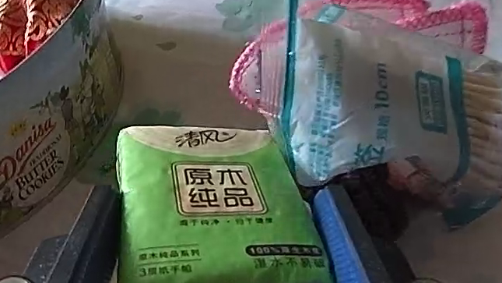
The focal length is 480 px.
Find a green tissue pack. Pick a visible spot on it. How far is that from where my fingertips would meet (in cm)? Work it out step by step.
Where the fingertips would meet: at (219, 204), depth ≈ 12.9 cm
Green tissue pack: at (225, 266), depth ≈ 9.4 cm
Ahead = object depth - fingertip depth = 9.4 - 12.9 = -3.5 cm
Right of the fingertips ≈ 0.1 cm
Down from the fingertips ≈ 0.4 cm
Straight-line distance = sqrt(ahead^2 + right^2 + down^2) = sqrt((-3.5)^2 + 0.1^2 + 0.4^2) = 3.5 cm
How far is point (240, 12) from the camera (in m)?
0.33
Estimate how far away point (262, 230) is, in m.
0.10
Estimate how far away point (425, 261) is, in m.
0.16
